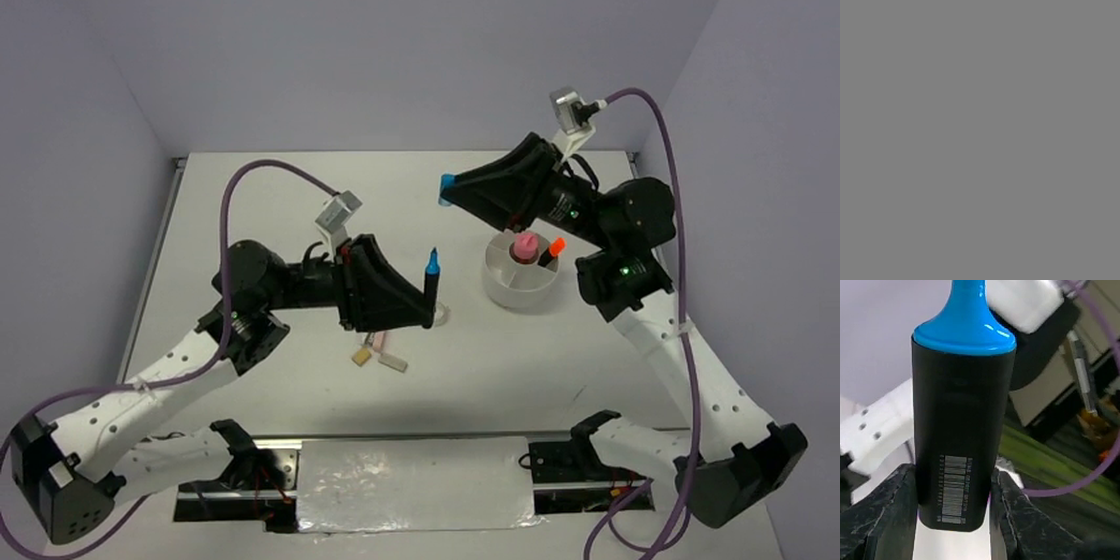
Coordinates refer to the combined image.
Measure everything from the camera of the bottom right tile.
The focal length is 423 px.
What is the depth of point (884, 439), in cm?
49.1
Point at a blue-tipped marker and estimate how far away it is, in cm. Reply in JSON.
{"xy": [960, 416], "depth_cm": 12.2}
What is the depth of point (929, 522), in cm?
9.4
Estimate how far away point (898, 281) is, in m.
0.680
